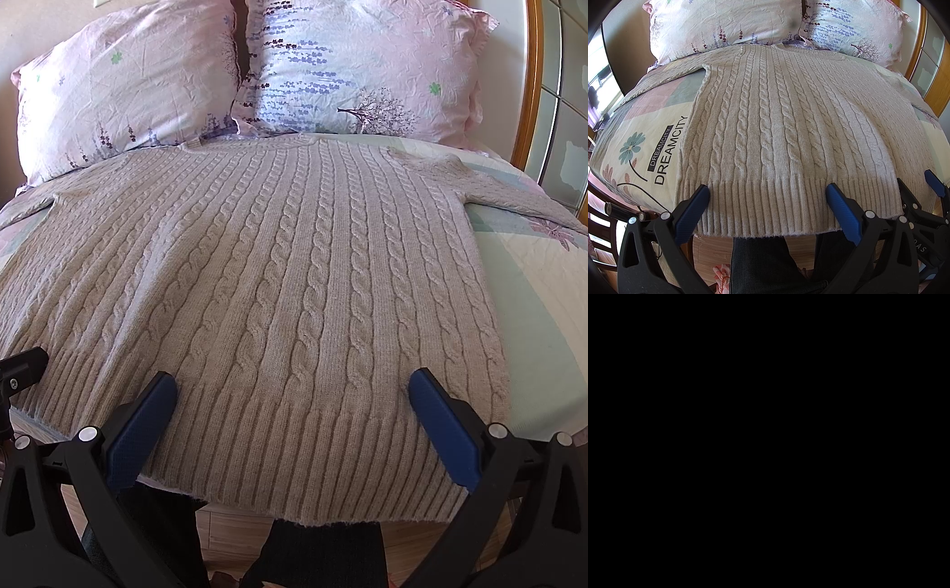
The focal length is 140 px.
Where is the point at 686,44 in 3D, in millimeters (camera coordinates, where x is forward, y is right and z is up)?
(286, -258, 328)

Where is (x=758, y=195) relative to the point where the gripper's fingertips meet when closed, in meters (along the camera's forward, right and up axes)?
(-0.025, -0.008, -0.003)

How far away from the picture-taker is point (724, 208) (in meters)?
0.100

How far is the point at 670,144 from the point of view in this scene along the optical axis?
0.140 m

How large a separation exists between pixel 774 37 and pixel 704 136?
0.383 meters

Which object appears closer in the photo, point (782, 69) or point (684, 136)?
point (684, 136)

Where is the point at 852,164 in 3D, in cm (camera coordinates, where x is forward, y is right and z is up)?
(12.0, 8.4, -1.6)

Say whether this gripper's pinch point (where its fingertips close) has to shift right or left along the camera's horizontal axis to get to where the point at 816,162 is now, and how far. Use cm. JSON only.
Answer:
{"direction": "right", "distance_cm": 4.3}

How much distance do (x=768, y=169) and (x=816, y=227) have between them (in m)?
0.063

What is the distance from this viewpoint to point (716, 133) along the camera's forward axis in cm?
13.9

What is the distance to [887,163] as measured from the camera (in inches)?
4.44

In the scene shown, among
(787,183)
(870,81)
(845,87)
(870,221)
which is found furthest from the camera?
(870,81)

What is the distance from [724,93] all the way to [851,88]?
0.218m

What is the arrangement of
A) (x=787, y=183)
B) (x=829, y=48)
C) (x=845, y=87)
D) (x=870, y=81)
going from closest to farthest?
(x=787, y=183) → (x=845, y=87) → (x=870, y=81) → (x=829, y=48)

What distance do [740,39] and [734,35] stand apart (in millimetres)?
26

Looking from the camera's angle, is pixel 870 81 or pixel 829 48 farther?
pixel 829 48

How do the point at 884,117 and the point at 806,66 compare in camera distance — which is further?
the point at 806,66

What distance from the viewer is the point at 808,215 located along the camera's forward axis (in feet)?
0.318

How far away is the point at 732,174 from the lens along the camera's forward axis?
116 mm

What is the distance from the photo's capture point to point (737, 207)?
0.332ft

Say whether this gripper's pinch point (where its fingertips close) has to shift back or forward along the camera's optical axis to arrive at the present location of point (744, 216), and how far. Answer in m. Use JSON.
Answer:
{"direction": "back", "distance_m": 0.033}

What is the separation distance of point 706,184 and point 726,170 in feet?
0.074

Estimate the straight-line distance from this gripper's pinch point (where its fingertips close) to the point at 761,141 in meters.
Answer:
0.042

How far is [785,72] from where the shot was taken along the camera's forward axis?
0.724 feet

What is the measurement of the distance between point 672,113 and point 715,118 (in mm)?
93

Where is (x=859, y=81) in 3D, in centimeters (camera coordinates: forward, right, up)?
(23.3, 20.0, 14.7)

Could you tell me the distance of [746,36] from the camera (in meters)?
0.318
